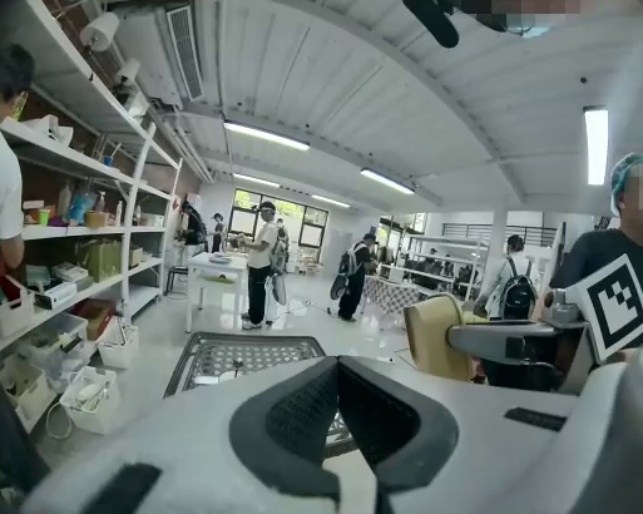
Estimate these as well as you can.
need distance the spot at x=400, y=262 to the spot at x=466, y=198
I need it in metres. 2.15 metres.
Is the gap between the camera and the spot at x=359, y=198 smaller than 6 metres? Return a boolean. True
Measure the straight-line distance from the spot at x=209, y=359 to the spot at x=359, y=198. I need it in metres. 4.84 metres.
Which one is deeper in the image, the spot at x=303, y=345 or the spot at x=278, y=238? The spot at x=278, y=238.
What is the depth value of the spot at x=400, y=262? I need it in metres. 4.39 metres.
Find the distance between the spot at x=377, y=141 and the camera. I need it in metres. 2.52 metres.
